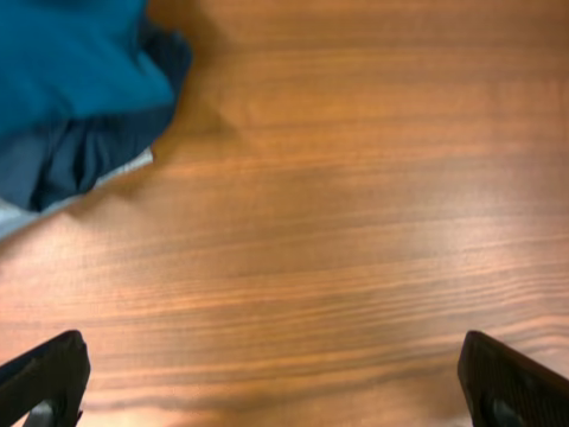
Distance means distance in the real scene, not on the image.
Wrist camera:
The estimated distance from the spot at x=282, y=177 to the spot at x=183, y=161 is 118 millimetres.
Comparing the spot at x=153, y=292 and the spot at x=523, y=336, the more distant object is the spot at x=523, y=336.
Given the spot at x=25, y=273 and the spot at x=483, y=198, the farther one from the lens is the spot at x=483, y=198.
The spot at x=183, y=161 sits 443 millimetres from the camera.
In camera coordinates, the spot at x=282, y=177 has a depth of 461 millimetres.
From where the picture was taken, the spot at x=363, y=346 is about 455 millimetres away.
